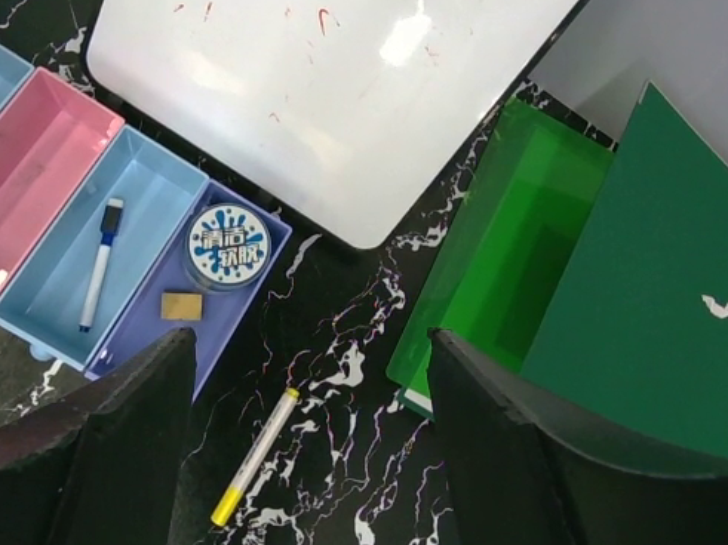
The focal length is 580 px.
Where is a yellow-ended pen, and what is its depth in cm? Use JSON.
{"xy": [254, 459], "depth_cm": 47.6}
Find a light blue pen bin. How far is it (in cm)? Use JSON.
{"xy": [157, 185], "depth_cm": 49.5}
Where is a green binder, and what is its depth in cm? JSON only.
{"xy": [659, 336], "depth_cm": 46.0}
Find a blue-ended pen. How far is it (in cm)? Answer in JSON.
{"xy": [116, 206], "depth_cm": 47.5}
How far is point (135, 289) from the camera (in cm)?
41.5
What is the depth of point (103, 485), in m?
0.088
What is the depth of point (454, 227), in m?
0.555
